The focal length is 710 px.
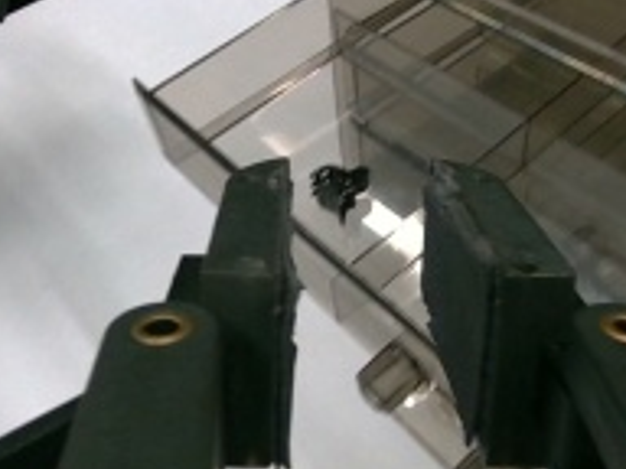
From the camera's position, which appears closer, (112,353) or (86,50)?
(112,353)

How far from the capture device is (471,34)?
0.597 ft

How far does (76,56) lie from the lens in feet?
1.167

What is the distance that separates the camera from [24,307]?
0.261 meters

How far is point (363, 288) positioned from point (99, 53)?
27.6 centimetres

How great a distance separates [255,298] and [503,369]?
0.089 feet

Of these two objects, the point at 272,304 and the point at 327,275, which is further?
the point at 327,275

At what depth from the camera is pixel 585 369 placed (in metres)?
0.068

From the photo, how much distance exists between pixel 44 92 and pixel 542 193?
0.251 metres

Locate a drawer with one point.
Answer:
[262,135]

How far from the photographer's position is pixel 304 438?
22.0 cm

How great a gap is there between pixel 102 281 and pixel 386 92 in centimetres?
12.7

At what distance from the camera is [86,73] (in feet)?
1.134

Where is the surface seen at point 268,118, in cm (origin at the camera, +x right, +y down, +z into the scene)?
(-1.4, -3.6, 21.6)

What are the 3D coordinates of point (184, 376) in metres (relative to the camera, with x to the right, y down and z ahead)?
(-0.011, 0.012, 0.062)

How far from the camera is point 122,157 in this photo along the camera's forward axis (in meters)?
0.305

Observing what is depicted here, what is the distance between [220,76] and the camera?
7.71 inches
